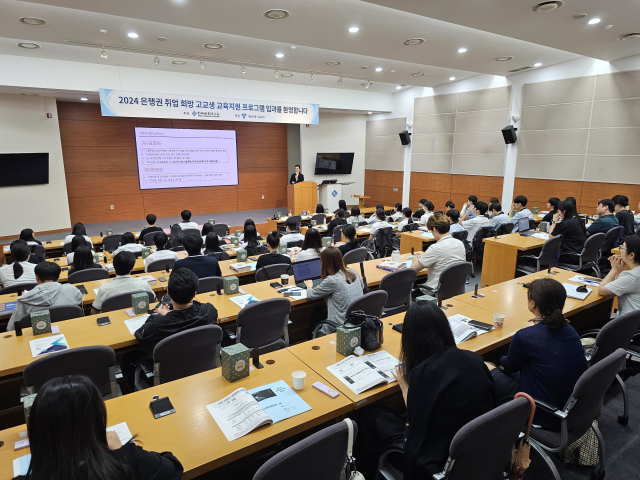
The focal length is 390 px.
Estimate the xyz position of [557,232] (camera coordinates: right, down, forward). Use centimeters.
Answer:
(357, -11, 584)

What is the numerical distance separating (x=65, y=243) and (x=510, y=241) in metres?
7.45

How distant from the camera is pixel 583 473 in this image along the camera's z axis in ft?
8.43

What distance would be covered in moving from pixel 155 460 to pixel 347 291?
7.22 feet

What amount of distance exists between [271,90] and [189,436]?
1056 cm

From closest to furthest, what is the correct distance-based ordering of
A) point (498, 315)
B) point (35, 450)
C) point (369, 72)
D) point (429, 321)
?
point (35, 450), point (429, 321), point (498, 315), point (369, 72)

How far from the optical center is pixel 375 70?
9.73 meters

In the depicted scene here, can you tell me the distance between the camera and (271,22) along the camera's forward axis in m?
5.77

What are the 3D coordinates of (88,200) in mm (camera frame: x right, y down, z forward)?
(-6513, -1111, 10930)

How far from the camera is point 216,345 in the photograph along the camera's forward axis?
281 centimetres

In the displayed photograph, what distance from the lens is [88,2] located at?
4.80 metres

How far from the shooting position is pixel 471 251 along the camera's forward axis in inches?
274

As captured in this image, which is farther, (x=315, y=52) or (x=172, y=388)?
(x=315, y=52)

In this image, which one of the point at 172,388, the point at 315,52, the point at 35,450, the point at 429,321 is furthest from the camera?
the point at 315,52

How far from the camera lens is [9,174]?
30.3 feet

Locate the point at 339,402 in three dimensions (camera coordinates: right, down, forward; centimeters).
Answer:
(10, 86, 206)

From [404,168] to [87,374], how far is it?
40.0ft

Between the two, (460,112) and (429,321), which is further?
(460,112)

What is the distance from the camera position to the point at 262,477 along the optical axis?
1356mm

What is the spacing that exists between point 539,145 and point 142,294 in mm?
9588

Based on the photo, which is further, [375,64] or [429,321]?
[375,64]

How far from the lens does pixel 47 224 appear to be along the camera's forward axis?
9.97 meters

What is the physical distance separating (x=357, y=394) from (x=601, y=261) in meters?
6.49
